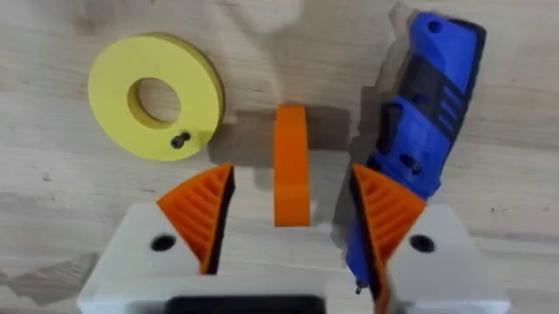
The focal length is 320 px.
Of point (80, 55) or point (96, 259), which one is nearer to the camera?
point (80, 55)

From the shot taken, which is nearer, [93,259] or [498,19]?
[498,19]

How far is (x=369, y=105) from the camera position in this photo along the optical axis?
233 millimetres

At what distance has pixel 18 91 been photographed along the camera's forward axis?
23.0 cm

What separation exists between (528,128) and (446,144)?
8.7cm

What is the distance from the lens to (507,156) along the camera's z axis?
0.823ft

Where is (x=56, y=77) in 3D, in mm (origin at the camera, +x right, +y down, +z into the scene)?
(-160, -53, 225)

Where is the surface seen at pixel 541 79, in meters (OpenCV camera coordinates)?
(0.181, -0.051, 0.223)

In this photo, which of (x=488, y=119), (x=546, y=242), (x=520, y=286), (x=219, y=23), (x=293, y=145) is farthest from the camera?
(x=520, y=286)

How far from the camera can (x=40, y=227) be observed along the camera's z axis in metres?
0.29

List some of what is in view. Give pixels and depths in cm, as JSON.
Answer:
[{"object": "small screw", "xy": [178, 140], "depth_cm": 21.5}]

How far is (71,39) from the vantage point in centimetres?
21.3

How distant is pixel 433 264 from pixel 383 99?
15.5 centimetres

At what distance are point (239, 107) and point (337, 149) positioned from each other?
82mm

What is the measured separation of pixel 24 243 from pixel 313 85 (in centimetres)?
30.1

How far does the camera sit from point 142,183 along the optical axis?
0.27 m

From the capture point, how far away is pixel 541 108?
0.23m

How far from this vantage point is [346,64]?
22.0 centimetres
